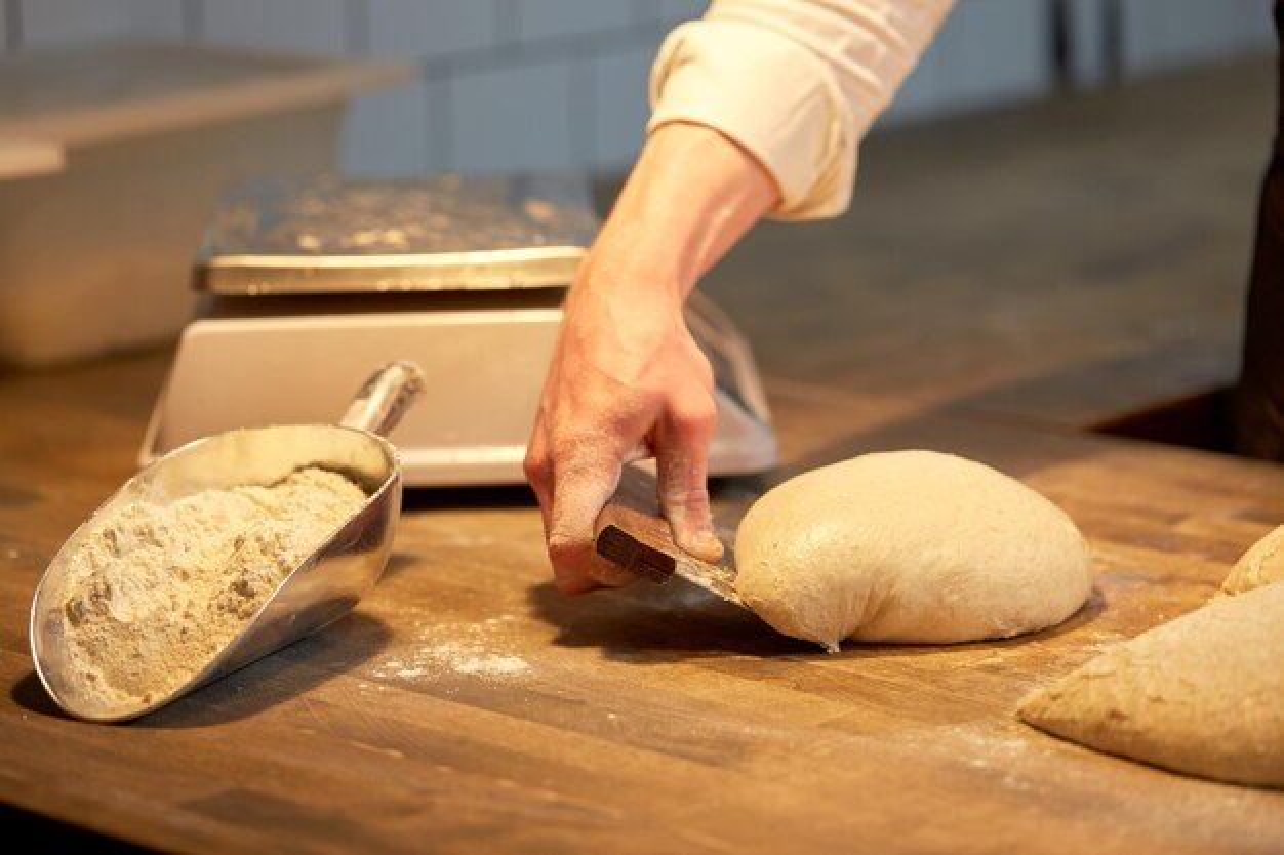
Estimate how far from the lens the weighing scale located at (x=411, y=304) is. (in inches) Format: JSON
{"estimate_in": 71.3}
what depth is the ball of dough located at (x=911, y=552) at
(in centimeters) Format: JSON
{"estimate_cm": 151.7}
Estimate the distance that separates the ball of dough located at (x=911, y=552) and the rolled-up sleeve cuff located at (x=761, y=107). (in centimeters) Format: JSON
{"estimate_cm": 26.1}
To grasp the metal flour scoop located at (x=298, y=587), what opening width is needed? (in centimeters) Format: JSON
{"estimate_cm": 9.9}
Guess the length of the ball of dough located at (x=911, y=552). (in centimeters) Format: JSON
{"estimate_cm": 15.5}
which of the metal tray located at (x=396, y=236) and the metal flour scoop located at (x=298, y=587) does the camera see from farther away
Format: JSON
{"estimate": "metal tray"}
